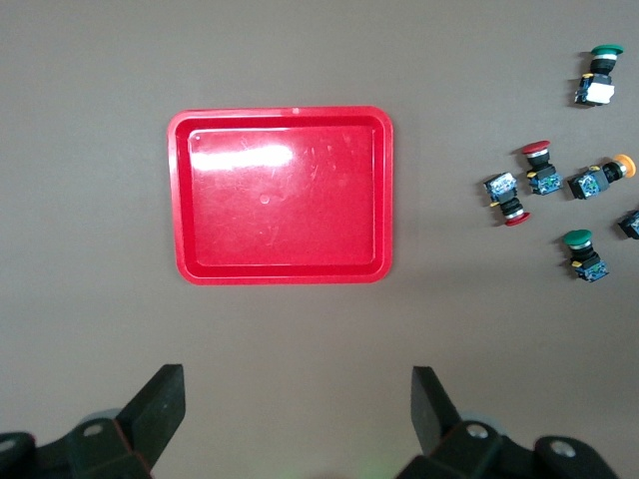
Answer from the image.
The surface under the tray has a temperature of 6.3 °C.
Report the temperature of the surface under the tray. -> 6.3 °C
what is distance of the red tray @ [281, 196] to the camera -> approx. 60.8 cm
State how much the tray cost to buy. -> can't tell from the photo
Estimate, in the real 3D scene, the distance from the red tray @ [281, 196] to the spot at [459, 372]. -> approx. 42.3 cm
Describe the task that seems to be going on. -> The gripper seems set to pick up the small capped parts, perhaps to put them in the tray.
Determine whether the spot at [450, 227] is positioned at a distance of less than 130 cm from the camera. -> yes
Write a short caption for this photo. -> Red tray beside scattered small colour-capped parts
